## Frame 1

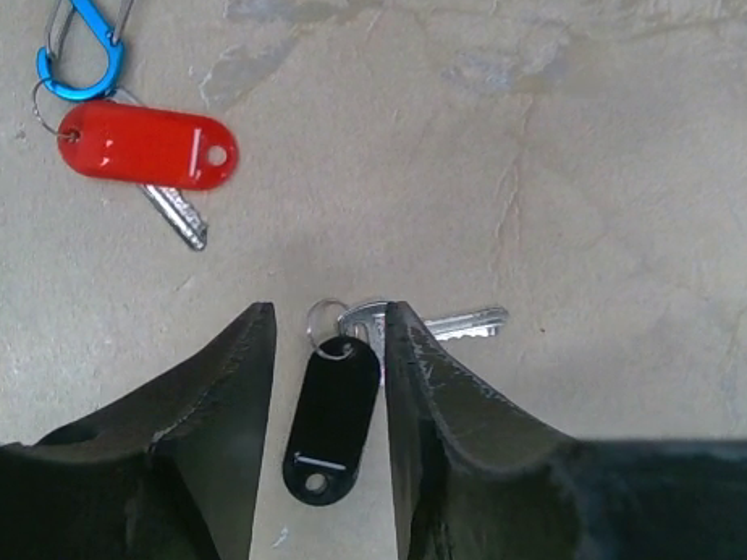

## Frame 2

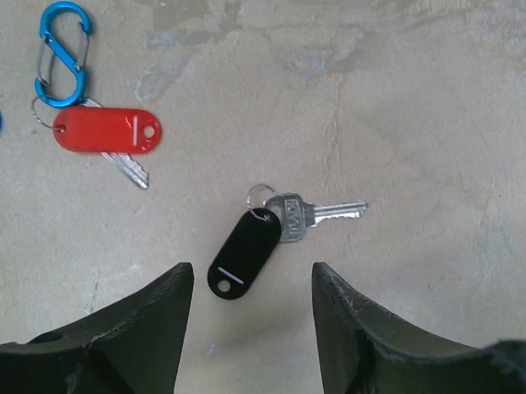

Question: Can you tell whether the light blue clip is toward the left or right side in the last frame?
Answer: left

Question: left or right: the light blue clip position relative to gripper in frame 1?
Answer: left

